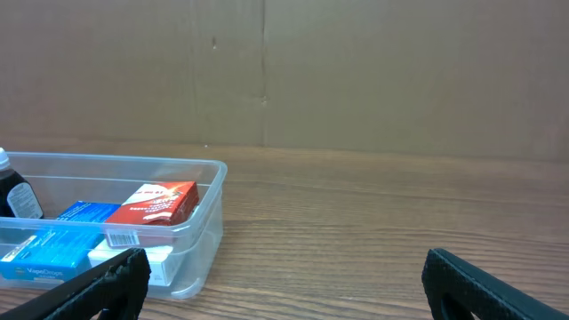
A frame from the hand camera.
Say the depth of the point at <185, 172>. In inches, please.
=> Roughly 14.3 in.
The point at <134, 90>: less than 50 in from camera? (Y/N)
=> Y
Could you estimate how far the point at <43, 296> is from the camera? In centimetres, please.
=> Its depth is about 6.3 cm.
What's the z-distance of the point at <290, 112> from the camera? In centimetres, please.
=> Around 60.9 cm.
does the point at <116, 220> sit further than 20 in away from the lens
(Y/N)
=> N
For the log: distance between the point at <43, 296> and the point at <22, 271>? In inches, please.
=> Around 12.5 in, point to point.
